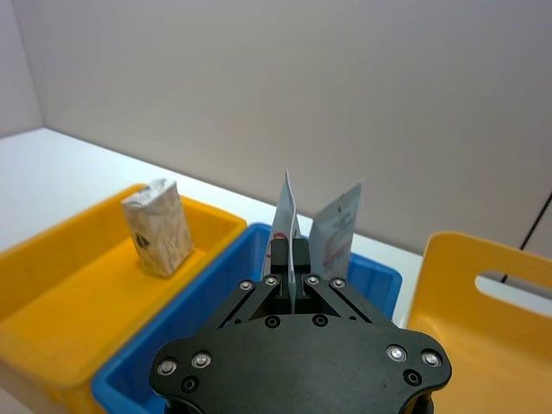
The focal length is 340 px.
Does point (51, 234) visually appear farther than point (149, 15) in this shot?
No

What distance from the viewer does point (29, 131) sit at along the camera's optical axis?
0.73 meters

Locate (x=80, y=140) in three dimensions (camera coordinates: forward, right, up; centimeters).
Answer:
(71.6, -41.9, 13.9)

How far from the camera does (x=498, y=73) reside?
35.3 cm

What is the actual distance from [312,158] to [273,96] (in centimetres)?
10.4

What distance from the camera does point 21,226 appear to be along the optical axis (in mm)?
455

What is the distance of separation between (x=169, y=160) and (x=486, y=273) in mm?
547

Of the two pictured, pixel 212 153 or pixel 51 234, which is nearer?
pixel 51 234

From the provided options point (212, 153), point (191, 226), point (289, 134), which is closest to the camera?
point (191, 226)

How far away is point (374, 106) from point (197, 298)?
0.31 m

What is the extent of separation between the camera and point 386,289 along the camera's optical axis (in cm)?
34.4

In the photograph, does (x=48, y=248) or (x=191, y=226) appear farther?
(x=191, y=226)

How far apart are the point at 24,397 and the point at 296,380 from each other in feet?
0.95

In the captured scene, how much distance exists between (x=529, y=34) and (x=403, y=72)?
11.9 cm

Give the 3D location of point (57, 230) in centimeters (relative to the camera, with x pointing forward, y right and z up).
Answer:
(35.7, -23.4, -2.7)

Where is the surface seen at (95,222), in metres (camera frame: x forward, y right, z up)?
(0.391, -0.212, -0.021)

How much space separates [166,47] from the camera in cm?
51.9

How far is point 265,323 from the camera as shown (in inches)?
4.70

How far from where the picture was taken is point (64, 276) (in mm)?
371

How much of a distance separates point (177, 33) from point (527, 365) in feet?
1.96

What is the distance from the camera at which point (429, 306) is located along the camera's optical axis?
366 mm

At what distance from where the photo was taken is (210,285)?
0.32m

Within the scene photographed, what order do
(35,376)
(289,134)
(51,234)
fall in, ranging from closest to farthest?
(35,376) < (51,234) < (289,134)
